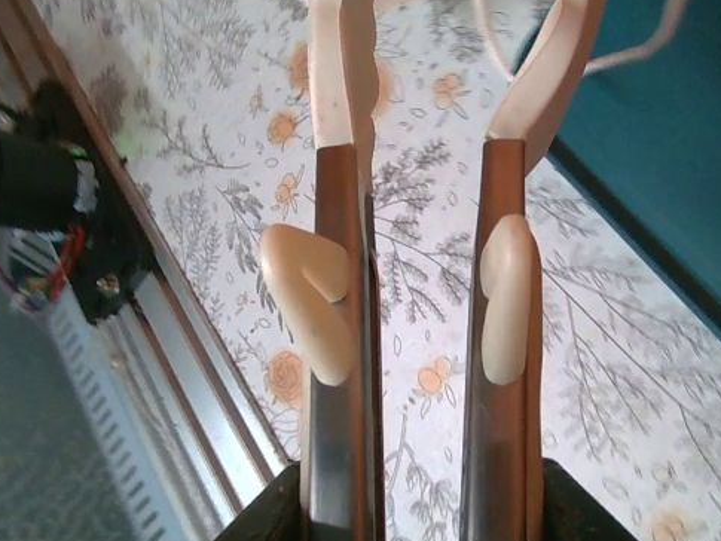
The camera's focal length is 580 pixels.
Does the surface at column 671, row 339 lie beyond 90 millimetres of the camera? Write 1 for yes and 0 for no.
1
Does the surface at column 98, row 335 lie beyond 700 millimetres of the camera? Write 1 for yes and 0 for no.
0
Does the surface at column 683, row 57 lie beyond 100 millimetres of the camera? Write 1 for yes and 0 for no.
1
